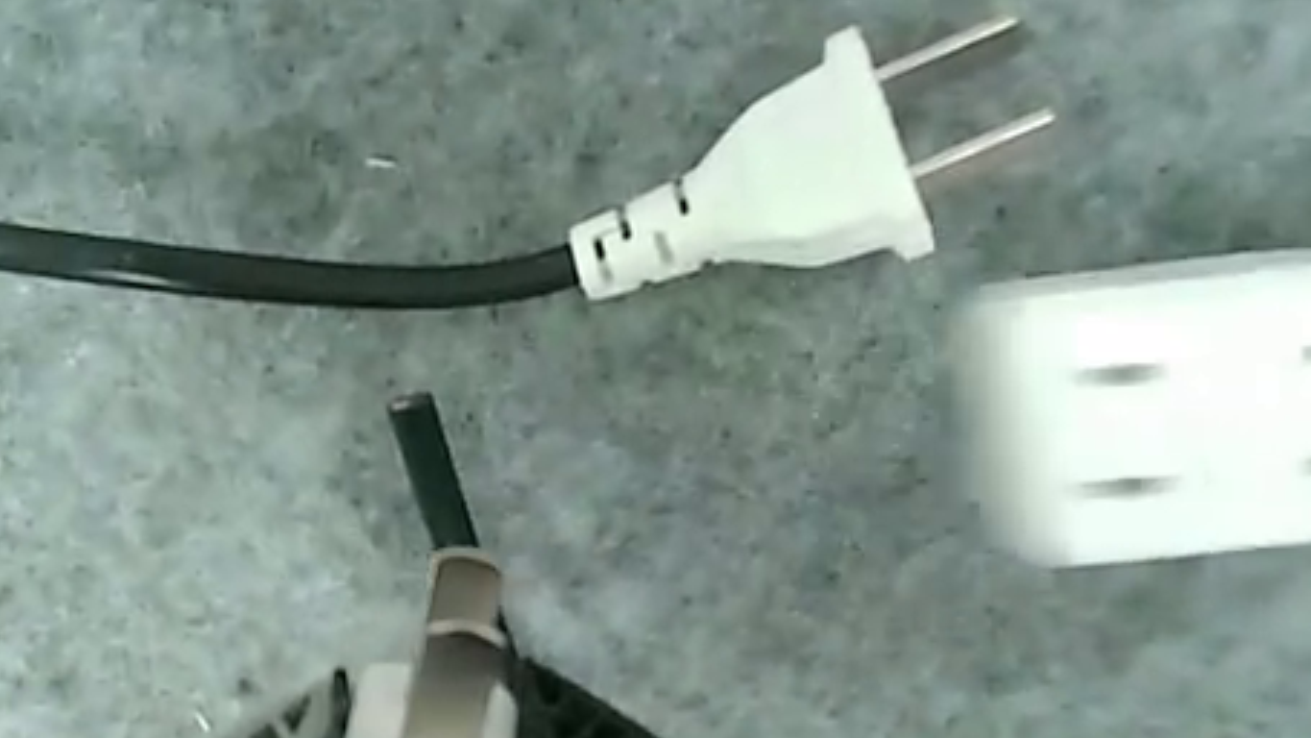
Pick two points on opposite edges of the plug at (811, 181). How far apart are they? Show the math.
True size ≈ 2.0 cm
Opposite edges: (798, 80), (822, 265)
Apparent size = √((822 - 798)² + (265 - 80)²) = 187 px
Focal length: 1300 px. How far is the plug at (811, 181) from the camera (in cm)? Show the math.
Distance = focal length × true size / apparent size = 1300 × 2.0 / 187 = 13.9 cm
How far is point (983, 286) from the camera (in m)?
0.154
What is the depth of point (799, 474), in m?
0.162
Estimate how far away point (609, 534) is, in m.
0.166
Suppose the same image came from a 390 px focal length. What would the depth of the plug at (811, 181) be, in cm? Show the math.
Distance = focal length × true size / apparent size = 390 × 2.0 / 187 = 4.2 cm
